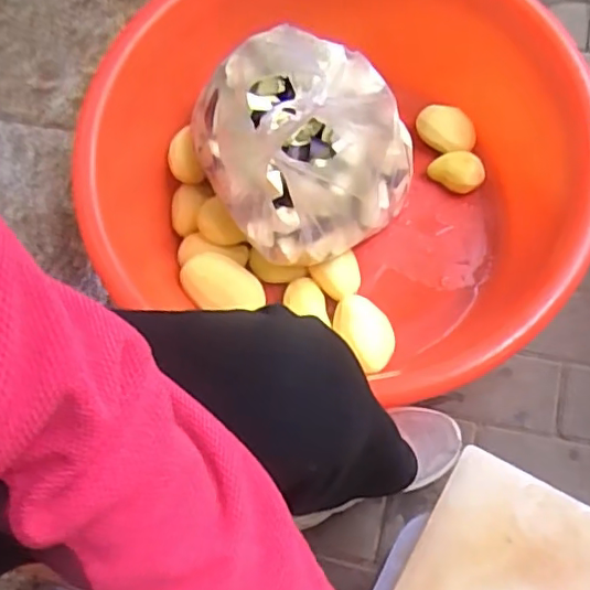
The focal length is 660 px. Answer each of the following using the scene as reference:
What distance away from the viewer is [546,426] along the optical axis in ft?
2.623

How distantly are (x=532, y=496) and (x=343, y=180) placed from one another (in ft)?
1.342

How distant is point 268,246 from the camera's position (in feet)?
2.610

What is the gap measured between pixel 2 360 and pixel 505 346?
51.4 cm

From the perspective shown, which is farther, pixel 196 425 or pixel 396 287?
pixel 396 287

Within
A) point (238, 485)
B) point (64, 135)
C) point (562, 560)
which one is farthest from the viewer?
point (64, 135)

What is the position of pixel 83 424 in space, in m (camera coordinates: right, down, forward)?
(-0.091, 0.056, 0.287)

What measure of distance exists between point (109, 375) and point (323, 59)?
0.556 m

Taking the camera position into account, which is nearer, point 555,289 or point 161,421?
point 161,421

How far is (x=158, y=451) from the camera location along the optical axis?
31.7cm

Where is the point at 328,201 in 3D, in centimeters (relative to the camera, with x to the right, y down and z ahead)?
(3.9, -10.8, 76.9)

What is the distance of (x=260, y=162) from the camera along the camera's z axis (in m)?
0.715

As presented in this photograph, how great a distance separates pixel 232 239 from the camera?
85.5cm

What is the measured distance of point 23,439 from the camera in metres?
0.275

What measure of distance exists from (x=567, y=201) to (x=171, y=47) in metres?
0.517

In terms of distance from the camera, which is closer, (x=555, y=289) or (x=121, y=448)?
(x=121, y=448)

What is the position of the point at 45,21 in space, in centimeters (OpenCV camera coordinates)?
(-37.8, -41.5, 104.8)

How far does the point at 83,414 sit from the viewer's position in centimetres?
28.5

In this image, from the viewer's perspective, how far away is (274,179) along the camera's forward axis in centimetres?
78.4

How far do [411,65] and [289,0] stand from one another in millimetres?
186

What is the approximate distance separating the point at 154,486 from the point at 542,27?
0.675 m

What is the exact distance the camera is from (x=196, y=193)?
0.863m

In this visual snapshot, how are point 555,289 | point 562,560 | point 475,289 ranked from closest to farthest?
point 562,560 < point 555,289 < point 475,289
